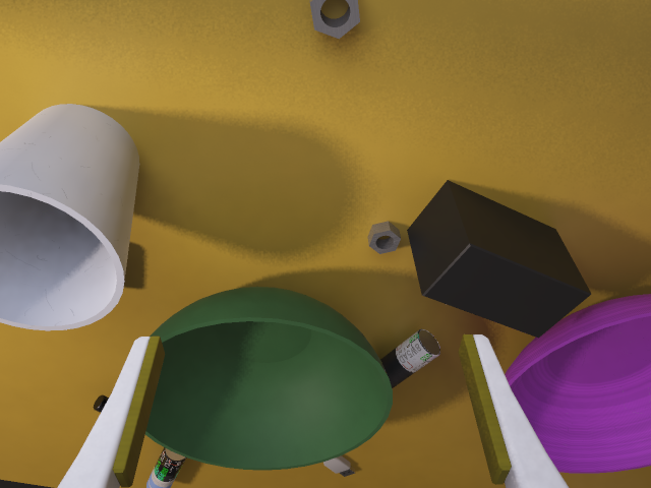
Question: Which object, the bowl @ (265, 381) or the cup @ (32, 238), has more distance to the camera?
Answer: bowl

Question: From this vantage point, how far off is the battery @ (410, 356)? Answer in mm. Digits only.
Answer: 365

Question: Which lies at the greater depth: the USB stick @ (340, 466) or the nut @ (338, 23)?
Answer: USB stick

